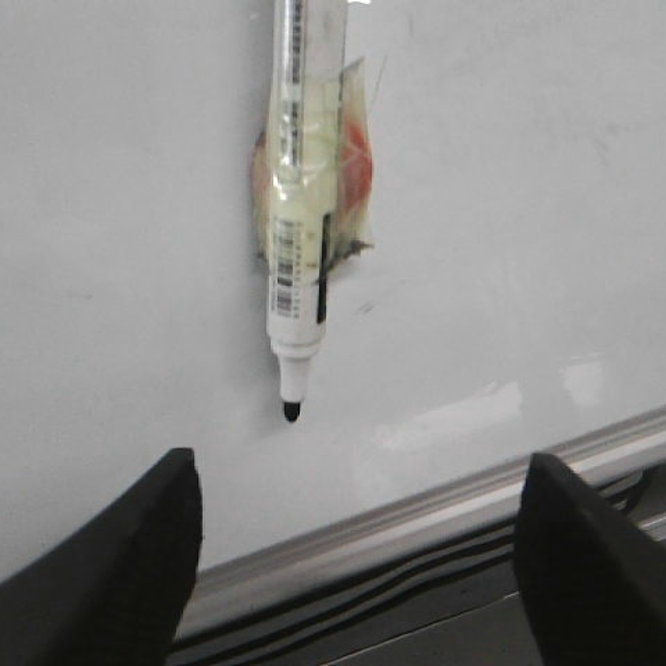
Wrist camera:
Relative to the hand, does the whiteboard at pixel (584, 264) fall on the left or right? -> My answer: right.
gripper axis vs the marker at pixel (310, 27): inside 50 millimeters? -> No
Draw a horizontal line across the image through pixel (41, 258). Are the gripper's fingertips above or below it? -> The gripper's fingertips appear below pixel (41, 258) in the image.
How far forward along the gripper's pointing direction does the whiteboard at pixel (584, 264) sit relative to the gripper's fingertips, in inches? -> Close to 4.1 inches.
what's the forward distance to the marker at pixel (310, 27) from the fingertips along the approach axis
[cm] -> 6.0 centimeters forward.
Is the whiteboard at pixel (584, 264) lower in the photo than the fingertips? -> No.
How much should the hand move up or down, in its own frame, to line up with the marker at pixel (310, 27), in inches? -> It's 3.0 inches up.
